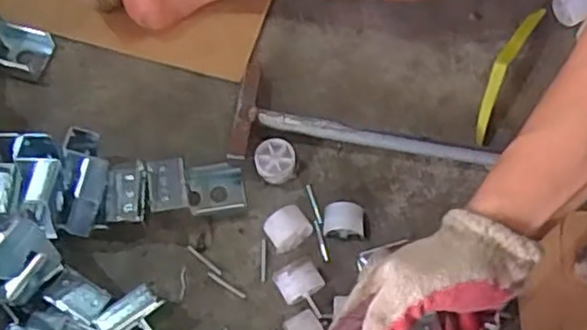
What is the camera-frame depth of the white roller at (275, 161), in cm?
59.1
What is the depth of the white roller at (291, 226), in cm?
56.5
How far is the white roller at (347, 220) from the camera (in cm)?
57.4
